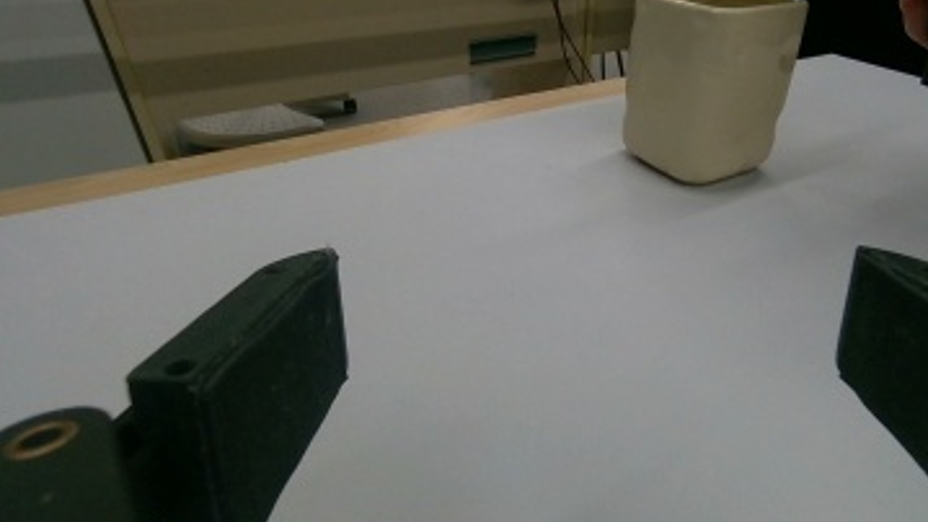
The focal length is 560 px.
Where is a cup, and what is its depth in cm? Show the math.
Pixel: (712, 78)
Endpoints: (626, 69), (787, 96)
Apparent size = sqrt((787 - 626)^2 + (96 - 69)^2) = 163 px
True size ≈ 9.9 cm
Depth = focal length * true size / apparent size = 560 * 9.9 / 163 = 34.0 cm
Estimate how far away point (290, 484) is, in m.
0.178
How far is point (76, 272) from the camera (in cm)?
27.0
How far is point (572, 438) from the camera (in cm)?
19.5
